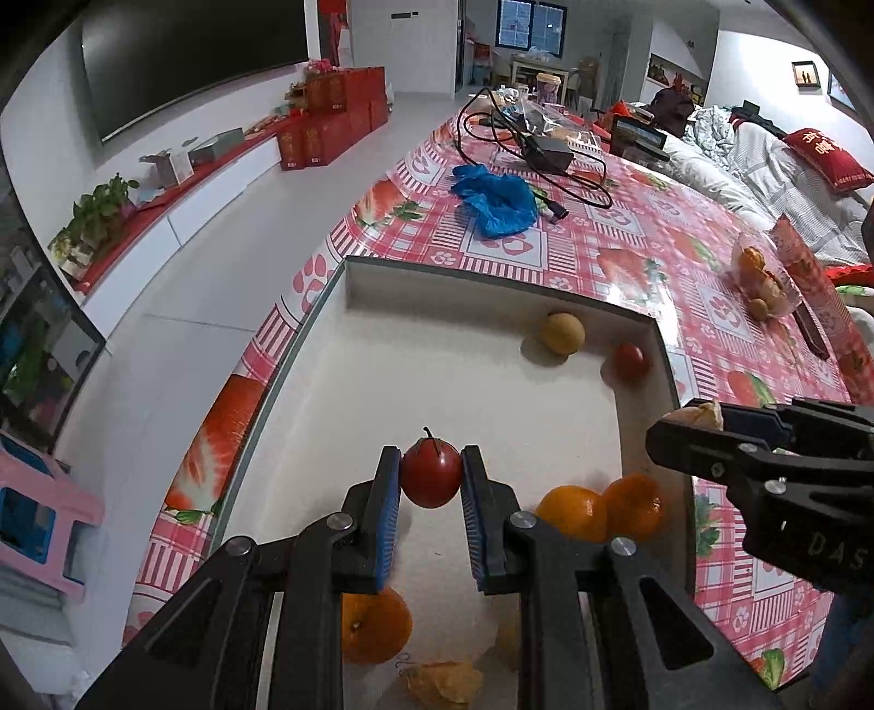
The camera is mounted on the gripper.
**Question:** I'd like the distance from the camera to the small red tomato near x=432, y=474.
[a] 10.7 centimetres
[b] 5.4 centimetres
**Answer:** a

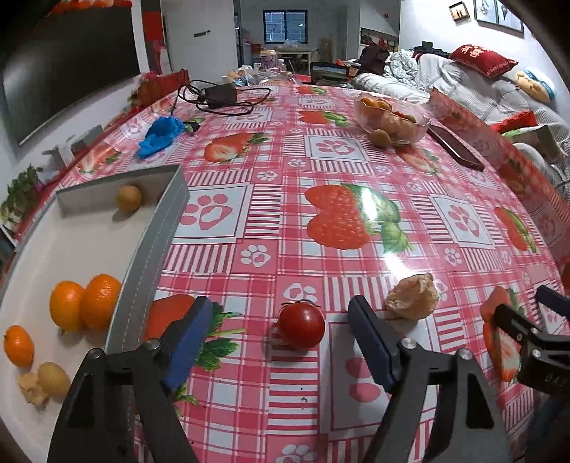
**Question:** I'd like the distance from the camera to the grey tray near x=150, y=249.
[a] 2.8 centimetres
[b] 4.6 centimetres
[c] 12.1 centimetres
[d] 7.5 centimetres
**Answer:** c

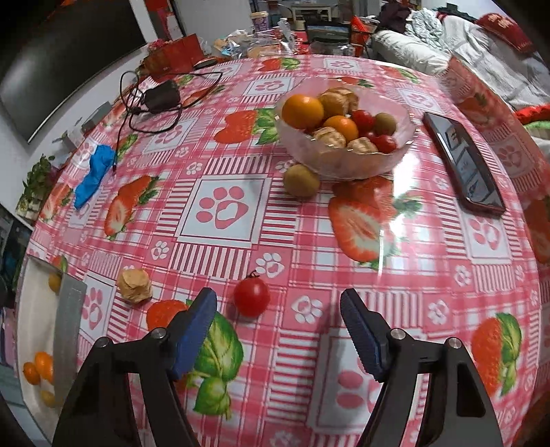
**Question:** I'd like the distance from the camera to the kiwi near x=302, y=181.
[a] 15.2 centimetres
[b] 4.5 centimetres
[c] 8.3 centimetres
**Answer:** a

